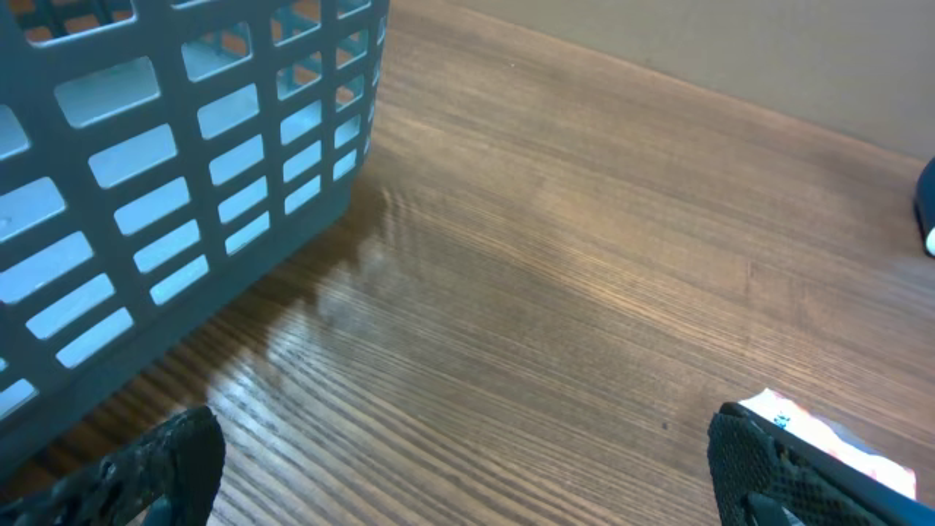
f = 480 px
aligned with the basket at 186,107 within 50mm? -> no
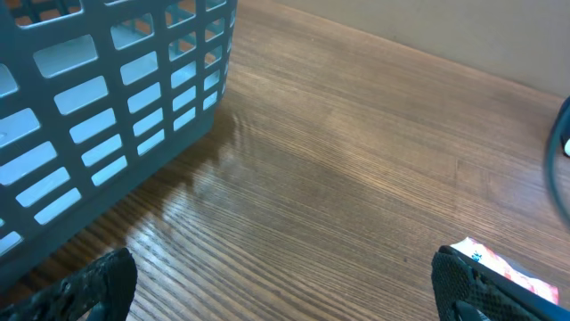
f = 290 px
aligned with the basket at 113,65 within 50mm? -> no
